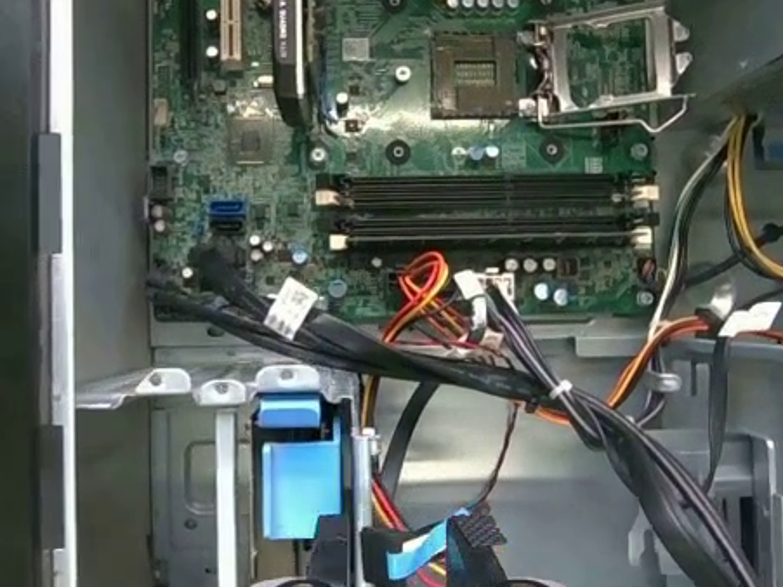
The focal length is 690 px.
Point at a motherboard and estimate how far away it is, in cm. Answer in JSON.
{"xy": [405, 56], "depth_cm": 33.6}
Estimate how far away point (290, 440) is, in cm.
19.2
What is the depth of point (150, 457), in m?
0.34
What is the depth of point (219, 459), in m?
0.19
